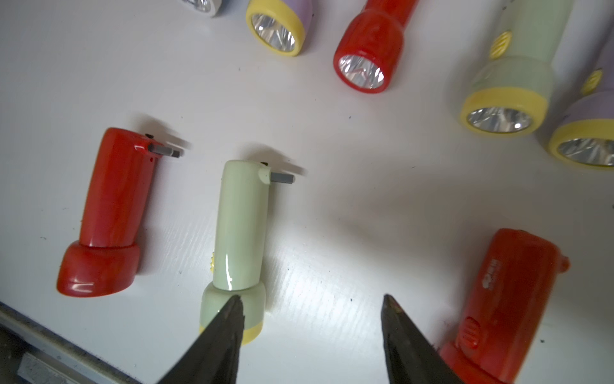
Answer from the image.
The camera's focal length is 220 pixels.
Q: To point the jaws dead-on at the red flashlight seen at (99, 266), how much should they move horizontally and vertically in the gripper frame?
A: Left by 16.9 cm, down by 3.9 cm.
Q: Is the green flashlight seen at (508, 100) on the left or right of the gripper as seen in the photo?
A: right
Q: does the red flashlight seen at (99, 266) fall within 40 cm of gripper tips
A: Yes.
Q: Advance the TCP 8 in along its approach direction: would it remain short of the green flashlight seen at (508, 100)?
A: No.
